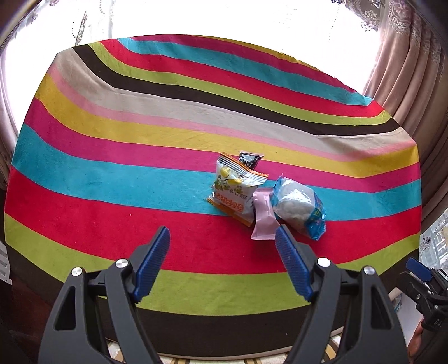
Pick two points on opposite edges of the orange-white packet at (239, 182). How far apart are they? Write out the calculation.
True size ≈ 6.0 cm
Edges: (224, 211), (248, 166)
Apparent size = √((248 - 224)² + (211 - 166)²) = 51 px
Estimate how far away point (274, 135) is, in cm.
32.9
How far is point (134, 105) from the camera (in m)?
0.271
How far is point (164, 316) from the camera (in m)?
0.116
